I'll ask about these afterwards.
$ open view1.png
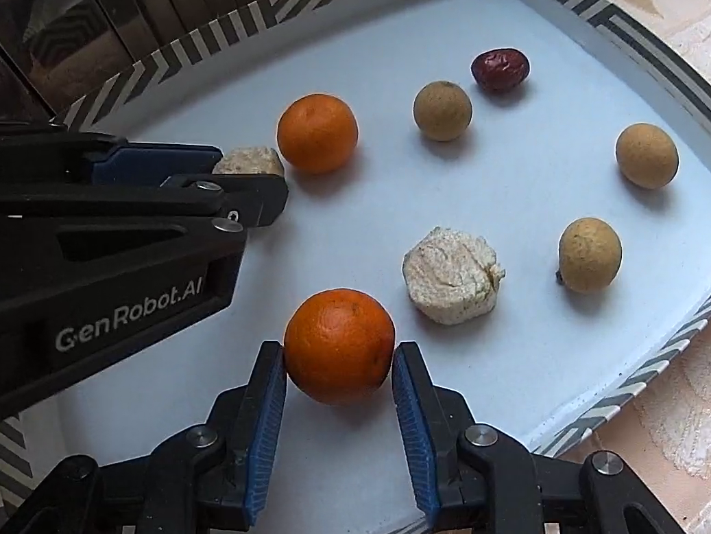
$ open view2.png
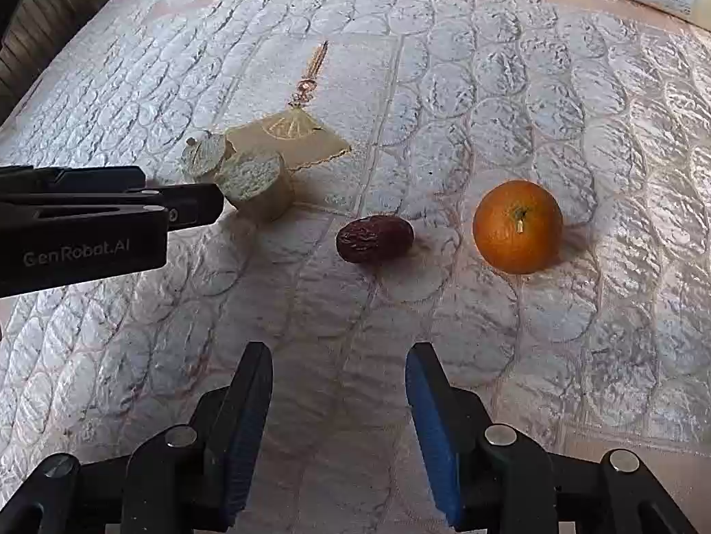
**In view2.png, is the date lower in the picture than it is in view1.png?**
yes

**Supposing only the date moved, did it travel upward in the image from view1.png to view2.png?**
no

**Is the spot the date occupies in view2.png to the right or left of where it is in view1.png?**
left

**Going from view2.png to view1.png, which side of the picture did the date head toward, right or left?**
right

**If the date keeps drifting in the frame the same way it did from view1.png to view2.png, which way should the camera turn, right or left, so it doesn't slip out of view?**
left

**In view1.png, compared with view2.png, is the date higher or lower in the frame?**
higher

